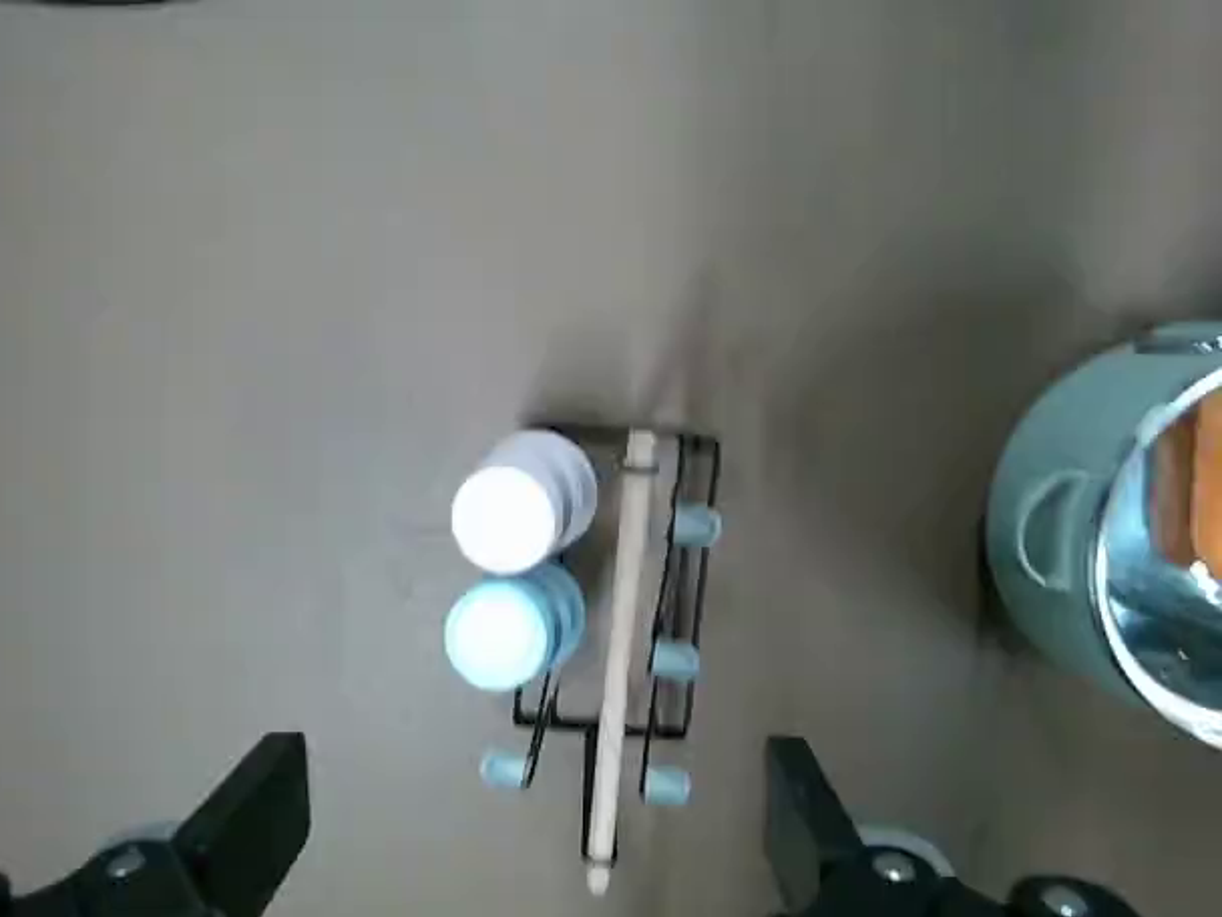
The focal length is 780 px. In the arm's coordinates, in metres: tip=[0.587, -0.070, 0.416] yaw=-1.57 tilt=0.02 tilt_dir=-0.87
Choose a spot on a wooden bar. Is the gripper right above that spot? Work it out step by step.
Wooden bar: at (628, 624)
Going straight down, the gripper lands at: (569, 528)
Error right in the image ≈ 0.030 m
Error up in the image ≈ -0.046 m
Image right, in the arm's axes = (cos(yaw), sin(yaw)) = (cos(-1.57), sin(-1.57)) = (0.001, -1.000)
Image up, in the arm's axes = (-sin(yaw), cos(yaw)) = (1.000, 0.001)
Move = error right × image right + error up × image up = 0.030 × (0.001, -1.000) + (-0.046) × (1.000, 0.001) = (-0.046, -0.030) m
New position = tip + move = (0.587, -0.070) + (-0.046, -0.030) = (0.541, -0.100) m
Distance to move = √((-0.046)² + (-0.030)²) = 0.055 m
Lined up (within 0.02 m)? 0.055 ≥ 0.02, so no
